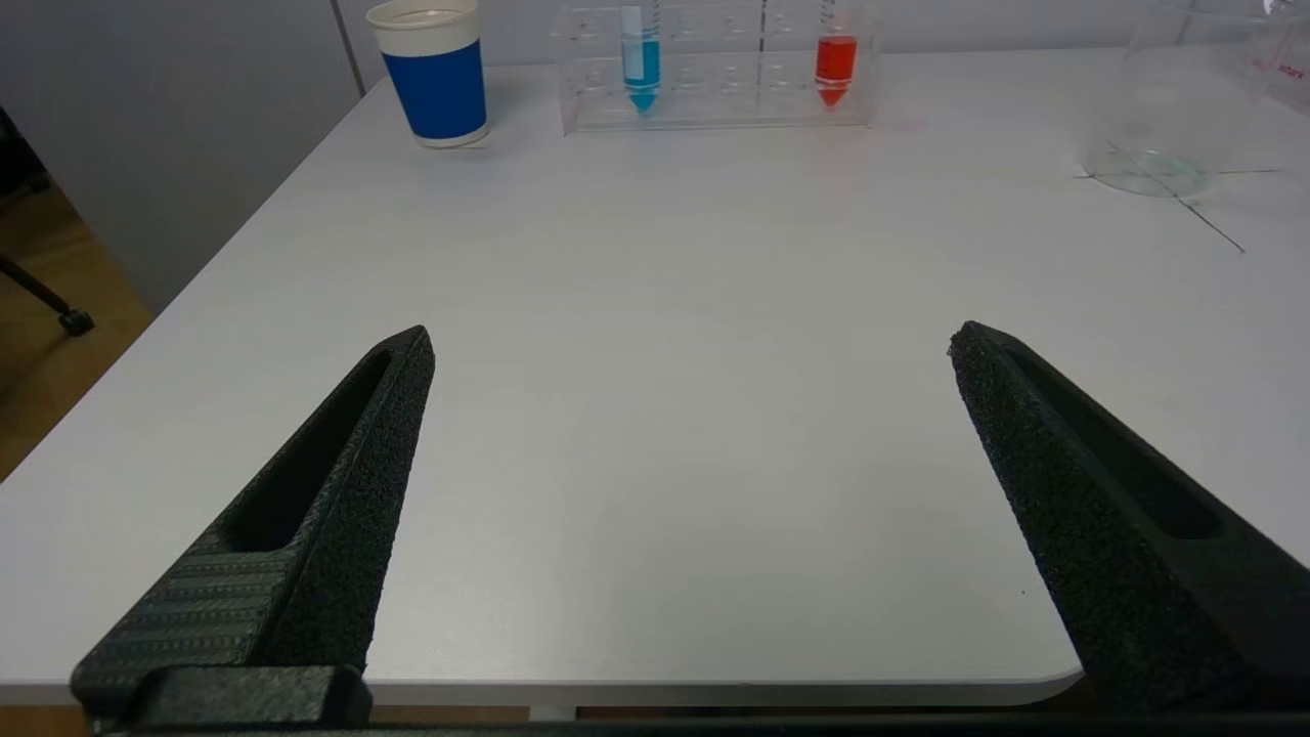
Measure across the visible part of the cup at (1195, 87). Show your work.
Real size: about 7.8 cm
Opposite edges: (1128, 49), (1247, 116)
Size in the image = sqrt((1247 - 1128)^2 + (116 - 49)^2) = 137 px
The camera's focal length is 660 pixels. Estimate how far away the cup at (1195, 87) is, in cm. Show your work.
Depth = focal length * real size / size in the image = 660 * 7.8 / 137 = 37.6 cm
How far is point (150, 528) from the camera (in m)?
0.26
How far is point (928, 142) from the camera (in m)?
0.48
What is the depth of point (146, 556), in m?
0.25
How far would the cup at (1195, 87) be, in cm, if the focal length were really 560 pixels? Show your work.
Depth = focal length * real size / size in the image = 560 * 7.8 / 137 = 31.9 cm
